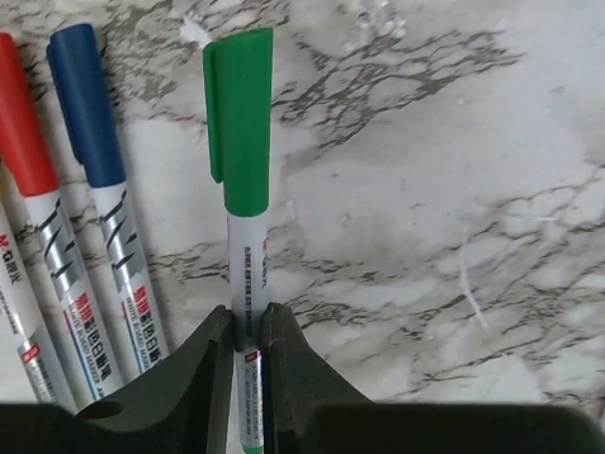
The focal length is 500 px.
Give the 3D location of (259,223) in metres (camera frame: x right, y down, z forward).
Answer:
(-0.011, -0.001, 0.123)

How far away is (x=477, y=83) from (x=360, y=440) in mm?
138

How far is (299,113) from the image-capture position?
0.15 metres

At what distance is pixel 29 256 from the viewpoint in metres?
0.15

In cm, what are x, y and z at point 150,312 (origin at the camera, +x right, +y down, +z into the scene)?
(-4.7, 2.6, 15.0)

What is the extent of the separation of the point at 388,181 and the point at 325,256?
31 mm

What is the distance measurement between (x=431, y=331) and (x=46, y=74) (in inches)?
5.69

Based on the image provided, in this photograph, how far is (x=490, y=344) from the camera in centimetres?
17.7

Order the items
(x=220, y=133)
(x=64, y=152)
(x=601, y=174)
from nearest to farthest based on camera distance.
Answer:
(x=220, y=133)
(x=64, y=152)
(x=601, y=174)

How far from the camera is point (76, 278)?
0.471ft

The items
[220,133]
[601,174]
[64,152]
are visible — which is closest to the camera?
[220,133]

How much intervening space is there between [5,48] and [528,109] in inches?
5.76

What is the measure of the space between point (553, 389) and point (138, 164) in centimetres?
16.7

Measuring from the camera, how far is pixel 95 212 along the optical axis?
0.485ft

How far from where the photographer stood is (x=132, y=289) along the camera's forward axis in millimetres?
146

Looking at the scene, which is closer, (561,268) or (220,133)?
(220,133)

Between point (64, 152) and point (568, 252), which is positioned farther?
point (568, 252)

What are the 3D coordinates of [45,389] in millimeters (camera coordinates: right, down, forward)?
(-83, 52, 152)

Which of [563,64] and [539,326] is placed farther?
[539,326]

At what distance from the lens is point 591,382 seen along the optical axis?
187 mm

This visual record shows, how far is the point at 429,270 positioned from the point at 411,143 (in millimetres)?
42

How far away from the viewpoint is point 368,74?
0.14 metres

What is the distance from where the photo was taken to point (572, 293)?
17.5cm
